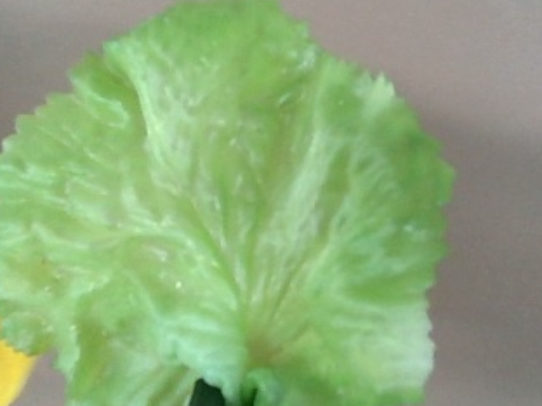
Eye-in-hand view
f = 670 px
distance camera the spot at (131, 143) That's 6.0in.
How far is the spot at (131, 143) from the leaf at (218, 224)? Around 1.1in.
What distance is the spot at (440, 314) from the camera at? Depth: 13.8in.
